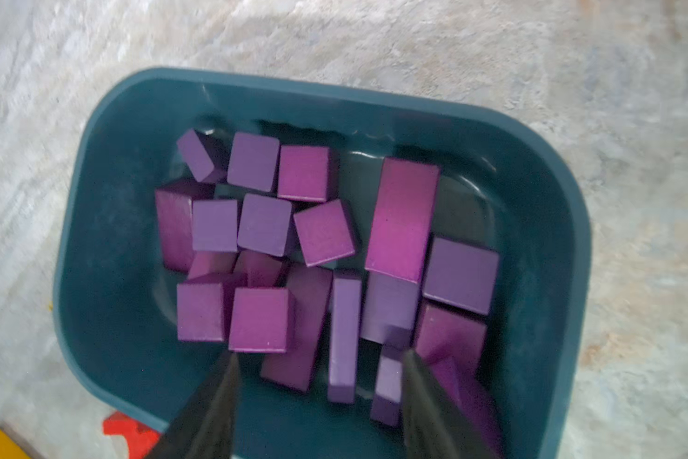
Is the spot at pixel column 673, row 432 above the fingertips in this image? No.
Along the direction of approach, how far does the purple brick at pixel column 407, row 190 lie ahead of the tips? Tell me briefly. 67 millimetres ahead.
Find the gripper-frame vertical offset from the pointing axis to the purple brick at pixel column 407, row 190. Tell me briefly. Roughly 22 millimetres up.
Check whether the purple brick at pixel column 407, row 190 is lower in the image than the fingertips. No.
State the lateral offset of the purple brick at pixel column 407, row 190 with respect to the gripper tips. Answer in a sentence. I'd say 36 millimetres to the right.
